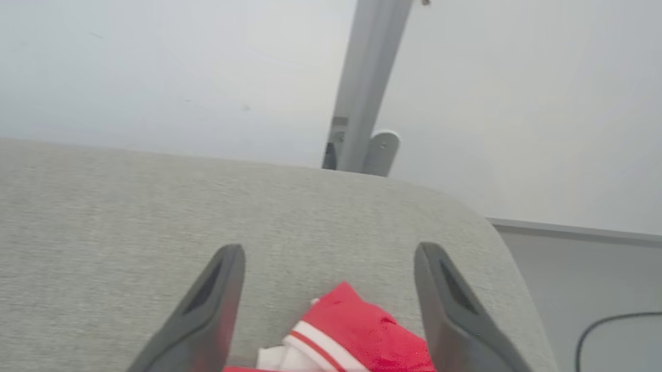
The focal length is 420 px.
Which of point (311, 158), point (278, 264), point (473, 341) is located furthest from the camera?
point (311, 158)

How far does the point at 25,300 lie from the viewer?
0.827 feet

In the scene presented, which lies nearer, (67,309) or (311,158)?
(67,309)

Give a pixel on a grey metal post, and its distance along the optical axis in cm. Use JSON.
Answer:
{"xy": [382, 23], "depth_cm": 50.7}

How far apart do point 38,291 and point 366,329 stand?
21.1 centimetres

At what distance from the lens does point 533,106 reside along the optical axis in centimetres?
64.5

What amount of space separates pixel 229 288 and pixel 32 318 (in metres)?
0.227

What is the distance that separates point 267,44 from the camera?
46.7 cm

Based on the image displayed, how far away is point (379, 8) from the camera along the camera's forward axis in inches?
19.43

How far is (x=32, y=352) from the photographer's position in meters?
0.232

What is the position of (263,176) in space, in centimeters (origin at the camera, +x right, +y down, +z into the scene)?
(-6.3, -0.9, 39.2)

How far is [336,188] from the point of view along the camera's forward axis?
40.5 centimetres

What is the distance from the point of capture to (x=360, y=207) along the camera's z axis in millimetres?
392

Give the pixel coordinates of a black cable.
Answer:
(644, 315)

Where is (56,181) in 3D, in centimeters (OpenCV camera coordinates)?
(-22.1, -0.3, 33.0)

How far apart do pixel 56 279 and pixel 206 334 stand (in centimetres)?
24.5

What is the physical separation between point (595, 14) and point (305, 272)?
0.519 m

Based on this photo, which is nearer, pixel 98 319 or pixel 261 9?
pixel 98 319

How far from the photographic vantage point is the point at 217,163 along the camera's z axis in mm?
390
